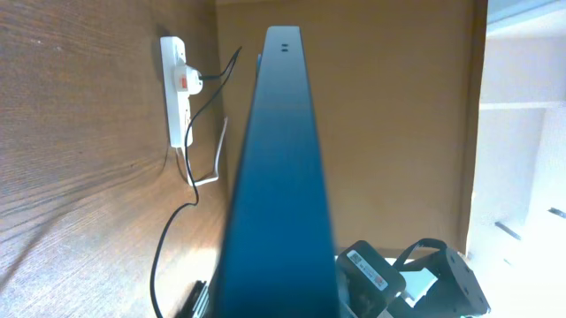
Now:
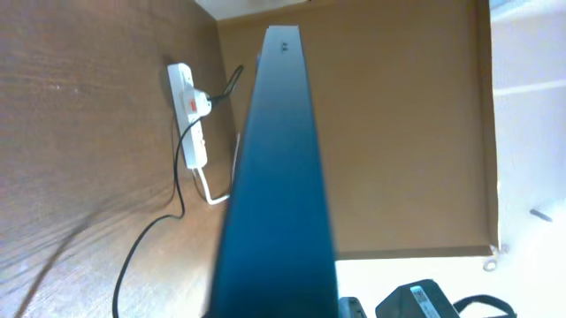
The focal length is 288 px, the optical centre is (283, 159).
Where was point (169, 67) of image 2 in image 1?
[162, 39]
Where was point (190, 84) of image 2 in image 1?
[182, 60]
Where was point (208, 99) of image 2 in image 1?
[199, 78]
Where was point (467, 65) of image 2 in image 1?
[459, 75]
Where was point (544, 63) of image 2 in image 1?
[526, 83]
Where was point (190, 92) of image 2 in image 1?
[182, 68]
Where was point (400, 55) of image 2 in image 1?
[396, 57]
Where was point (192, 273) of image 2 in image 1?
[166, 253]
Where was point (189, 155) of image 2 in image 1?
[175, 133]
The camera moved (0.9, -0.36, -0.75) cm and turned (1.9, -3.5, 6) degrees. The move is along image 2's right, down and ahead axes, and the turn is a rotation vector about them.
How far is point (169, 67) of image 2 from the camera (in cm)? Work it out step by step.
In image 1: (162, 39)
Lens distortion: small
Corrected for the turn = (162, 39) rotated by (-1.9, 3.5, -6) degrees = (173, 65)
Shift in x = 173 - 169 = 4 px, too small to triangulate
Estimated depth ≈ 54.6 cm
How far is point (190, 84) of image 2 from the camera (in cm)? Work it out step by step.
In image 1: (182, 60)
Lens distortion: small
Corrected for the turn = (182, 60) rotated by (-1.9, 3.5, -6) degrees = (193, 82)
Shift in x = 193 - 190 = 3 px, too small to triangulate
Estimated depth ≈ 57.9 cm
